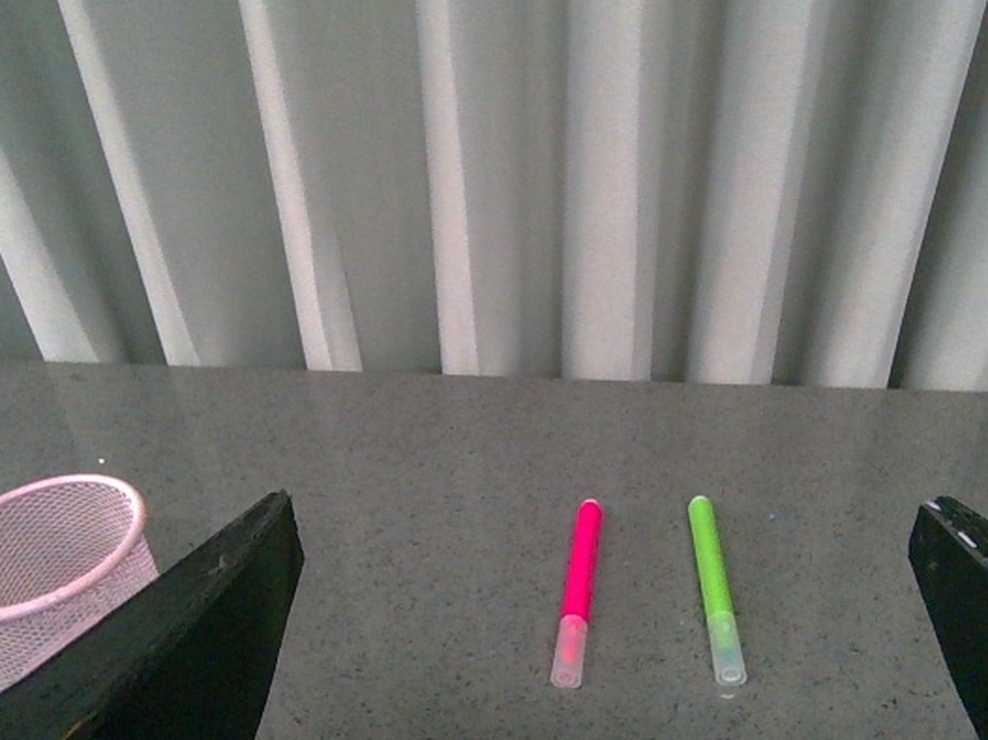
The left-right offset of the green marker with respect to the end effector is 0.095 meters right.
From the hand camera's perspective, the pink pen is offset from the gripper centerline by 0.262 meters down.
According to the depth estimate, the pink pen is 0.443 meters from the camera.
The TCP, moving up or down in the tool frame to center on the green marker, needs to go 0.262 meters down.
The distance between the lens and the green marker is 0.423 meters.
